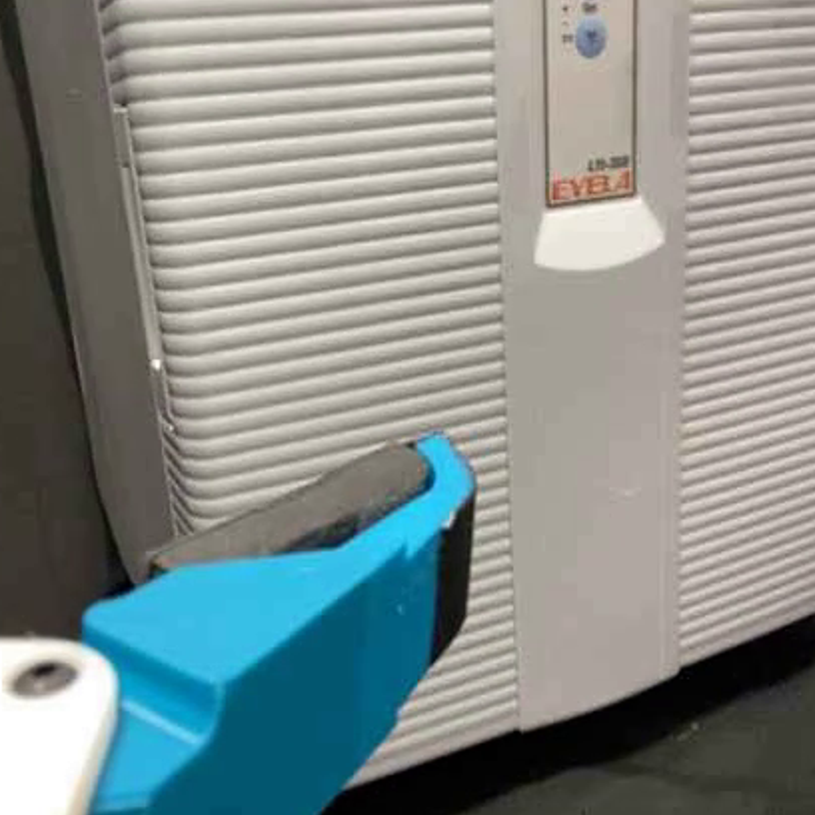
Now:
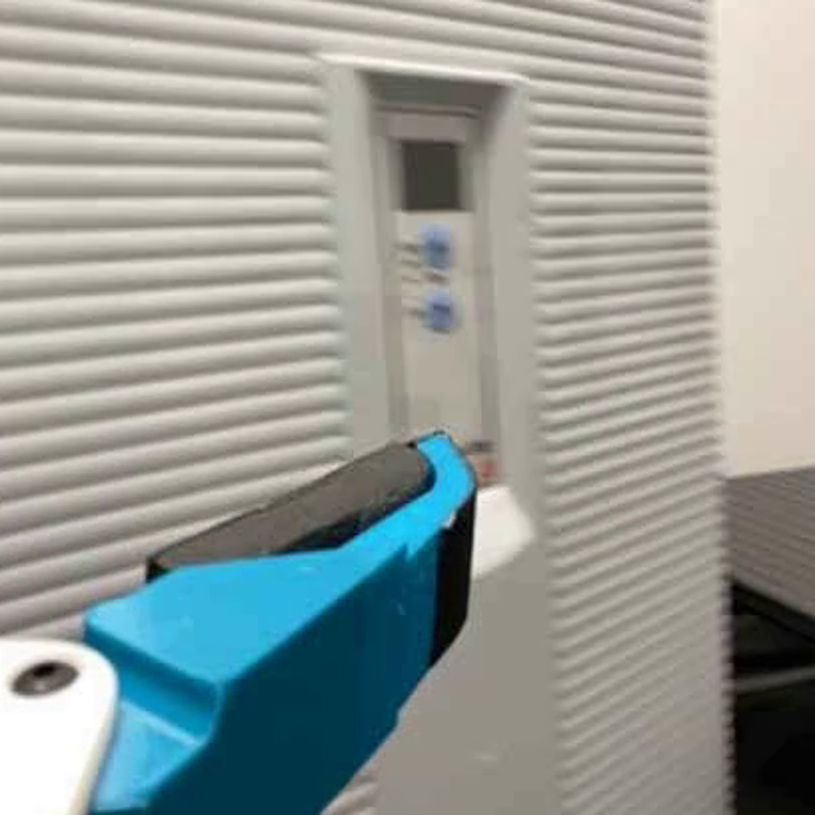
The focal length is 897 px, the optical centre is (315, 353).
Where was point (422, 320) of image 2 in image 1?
[572, 46]
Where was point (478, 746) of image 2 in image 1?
[603, 410]
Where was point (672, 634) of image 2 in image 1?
[813, 349]
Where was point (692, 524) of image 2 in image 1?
out of view
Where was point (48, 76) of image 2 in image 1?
out of view
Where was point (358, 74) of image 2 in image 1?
out of view
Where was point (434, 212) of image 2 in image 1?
out of view
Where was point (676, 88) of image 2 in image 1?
out of view
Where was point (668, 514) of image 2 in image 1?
out of view
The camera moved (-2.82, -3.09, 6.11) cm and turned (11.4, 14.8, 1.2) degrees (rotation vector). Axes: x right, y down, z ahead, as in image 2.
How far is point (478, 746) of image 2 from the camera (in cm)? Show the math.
Match in image 1: (603, 410)
Lens distortion: small
Without the rotation = (603, 410) rotated by (-11.4, -14.8, -1.2) degrees = (369, 584)
Parallax in y = 584 - 746 = -162 px
Pixels from centre = 584 - 353 = 231 px
Depth = (focal length * move down - pixels from centre * move ahead) / parallax = (897 * (-3.09) - 231 * 6.11) / (-162) = (-2771.73 - 1411.41) / (-162) = -4183.14 / (-162) = 25.8 cm
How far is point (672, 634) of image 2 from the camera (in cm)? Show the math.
Match in image 1: (813, 349)
Lens distortion: small
Without the rotation = (813, 349) rotated by (-11.4, -14.8, -1.2) degrees = (549, 515)
Parallax in x = 549 - 672 = -123 px
Pixels from centre = 549 - 315 = 234 px
Depth = (focal length * move right - pixels from centre * move ahead) / parallax = (897 * (-2.82) - 234 * 6.11) / (-123) = (-2529.54 - 1429.74) / (-123) = -3959.28 / (-123) = 32.2 cm
